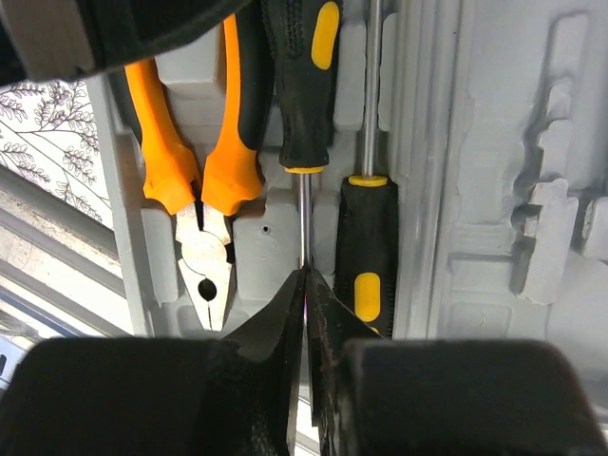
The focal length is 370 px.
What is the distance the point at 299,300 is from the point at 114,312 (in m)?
0.131

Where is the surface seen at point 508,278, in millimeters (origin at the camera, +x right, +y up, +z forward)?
(81, -19, 149)

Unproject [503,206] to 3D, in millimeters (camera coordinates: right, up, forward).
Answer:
(76, 10, 142)

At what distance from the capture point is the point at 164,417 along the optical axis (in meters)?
0.030

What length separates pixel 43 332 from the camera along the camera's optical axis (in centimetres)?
21.0

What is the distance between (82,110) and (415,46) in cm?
14.2

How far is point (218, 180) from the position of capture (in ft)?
0.446

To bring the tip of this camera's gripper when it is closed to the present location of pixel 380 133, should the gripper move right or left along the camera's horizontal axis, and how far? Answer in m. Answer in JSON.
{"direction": "right", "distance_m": 0.027}

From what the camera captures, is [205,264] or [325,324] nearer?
[325,324]

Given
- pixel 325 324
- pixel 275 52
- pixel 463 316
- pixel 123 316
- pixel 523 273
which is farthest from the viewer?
pixel 123 316

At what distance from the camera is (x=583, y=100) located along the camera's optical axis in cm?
12.3

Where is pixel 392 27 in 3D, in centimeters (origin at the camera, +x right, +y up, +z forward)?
(2.7, 6.6, 11.9)

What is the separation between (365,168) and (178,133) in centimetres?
7.5

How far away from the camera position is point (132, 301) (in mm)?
162

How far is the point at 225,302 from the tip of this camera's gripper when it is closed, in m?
0.037

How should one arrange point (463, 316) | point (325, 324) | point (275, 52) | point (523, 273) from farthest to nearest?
point (463, 316), point (523, 273), point (275, 52), point (325, 324)

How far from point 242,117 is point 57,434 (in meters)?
0.116

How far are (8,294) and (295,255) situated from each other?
6.88 inches

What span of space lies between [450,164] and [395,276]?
45 millimetres

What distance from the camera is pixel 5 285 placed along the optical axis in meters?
0.204

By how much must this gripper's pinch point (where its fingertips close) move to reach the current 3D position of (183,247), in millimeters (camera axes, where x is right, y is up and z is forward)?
(-50, 12, 3)

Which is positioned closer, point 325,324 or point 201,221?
point 325,324

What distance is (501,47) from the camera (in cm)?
12.4

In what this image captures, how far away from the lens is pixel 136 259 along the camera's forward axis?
0.156 metres

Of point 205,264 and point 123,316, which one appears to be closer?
point 205,264

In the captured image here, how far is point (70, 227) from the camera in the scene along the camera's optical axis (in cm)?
18.5

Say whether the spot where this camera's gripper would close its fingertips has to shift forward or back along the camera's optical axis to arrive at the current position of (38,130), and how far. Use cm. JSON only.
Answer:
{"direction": "forward", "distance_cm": 2.1}
